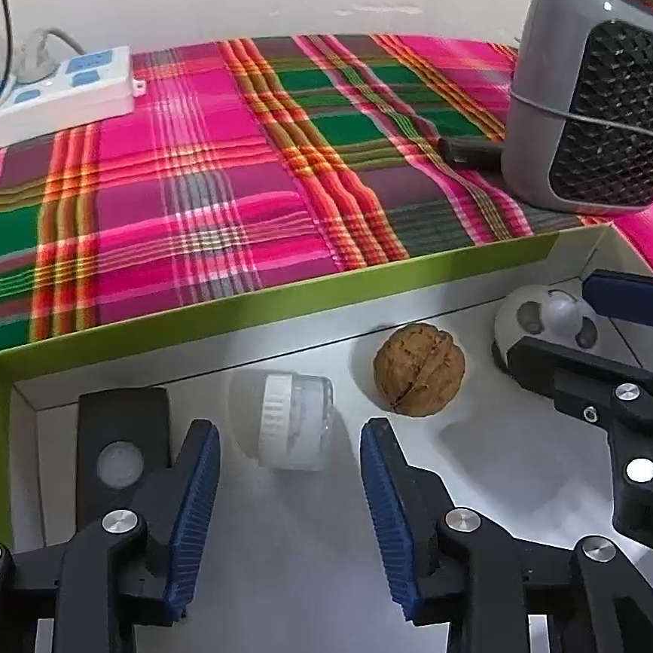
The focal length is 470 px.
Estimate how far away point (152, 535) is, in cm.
7.5
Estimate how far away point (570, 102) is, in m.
0.164
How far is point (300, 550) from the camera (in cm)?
12.0
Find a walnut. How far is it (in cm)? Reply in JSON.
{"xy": [421, 364], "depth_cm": 13.3}
